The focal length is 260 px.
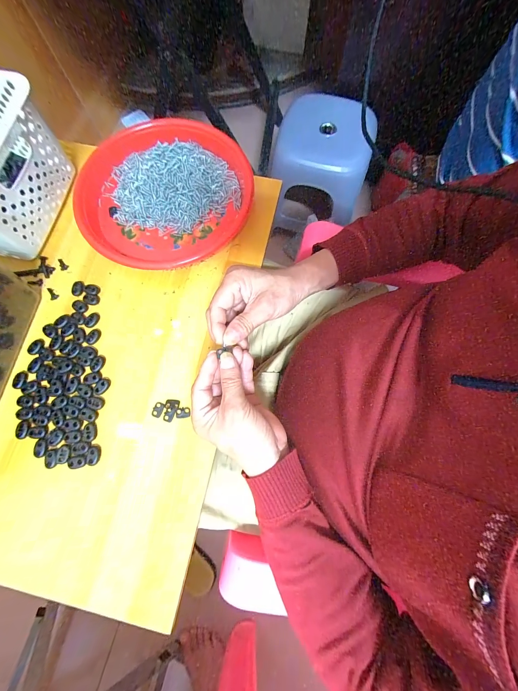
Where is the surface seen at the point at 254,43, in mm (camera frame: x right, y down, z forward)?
(-12, -893, 761)

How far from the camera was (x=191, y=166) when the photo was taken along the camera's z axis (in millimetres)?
372

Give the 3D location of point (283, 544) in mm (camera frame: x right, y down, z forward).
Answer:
(24, 191, 247)

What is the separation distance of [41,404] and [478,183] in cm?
57.3

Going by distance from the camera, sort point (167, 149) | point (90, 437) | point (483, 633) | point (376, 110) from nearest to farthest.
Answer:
point (483, 633)
point (90, 437)
point (167, 149)
point (376, 110)

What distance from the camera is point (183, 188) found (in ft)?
1.21

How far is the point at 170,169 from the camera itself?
36.4cm

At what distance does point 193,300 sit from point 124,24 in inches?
27.25

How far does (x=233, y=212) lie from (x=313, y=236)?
13.3 cm

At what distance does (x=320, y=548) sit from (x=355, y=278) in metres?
0.33

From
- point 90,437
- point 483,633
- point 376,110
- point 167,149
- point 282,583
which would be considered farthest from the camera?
point 376,110

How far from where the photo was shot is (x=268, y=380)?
1.218 feet

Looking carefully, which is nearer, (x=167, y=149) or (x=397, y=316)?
(x=397, y=316)

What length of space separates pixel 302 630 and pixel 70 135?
1.62 metres

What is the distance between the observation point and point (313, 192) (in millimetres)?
745

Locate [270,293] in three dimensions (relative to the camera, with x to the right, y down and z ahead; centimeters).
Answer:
(1.2, -5.6, 27.7)

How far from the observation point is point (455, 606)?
0.14m

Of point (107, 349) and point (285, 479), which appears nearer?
point (285, 479)

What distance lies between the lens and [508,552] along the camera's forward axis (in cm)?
13.0

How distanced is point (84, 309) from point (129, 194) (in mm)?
180

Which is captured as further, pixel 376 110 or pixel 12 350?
pixel 376 110

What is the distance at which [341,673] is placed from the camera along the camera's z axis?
0.708ft

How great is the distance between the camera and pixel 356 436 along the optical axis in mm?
231
